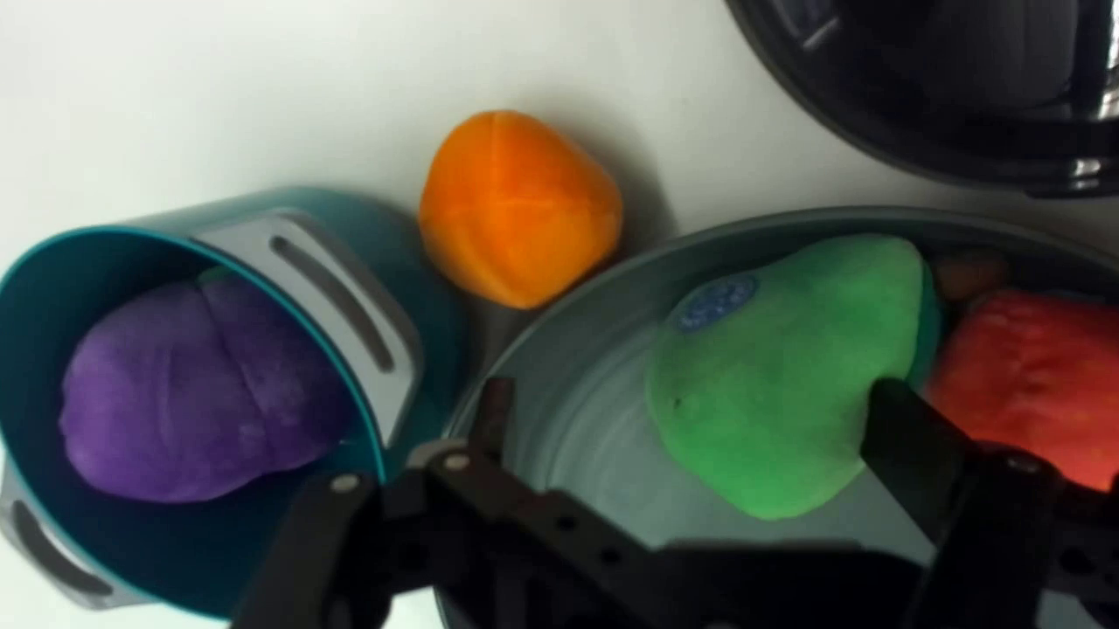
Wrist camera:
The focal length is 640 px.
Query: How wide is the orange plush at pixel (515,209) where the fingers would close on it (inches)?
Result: about 2.1 inches
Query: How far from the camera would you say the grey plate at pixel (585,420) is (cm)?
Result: about 22.0 centimetres
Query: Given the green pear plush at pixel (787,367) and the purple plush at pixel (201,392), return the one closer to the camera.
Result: the green pear plush
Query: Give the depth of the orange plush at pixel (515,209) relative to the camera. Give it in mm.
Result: about 162 millimetres
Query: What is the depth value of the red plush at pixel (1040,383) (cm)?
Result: about 14.5 centimetres
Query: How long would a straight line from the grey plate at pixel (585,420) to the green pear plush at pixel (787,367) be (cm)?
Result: about 8.9 centimetres
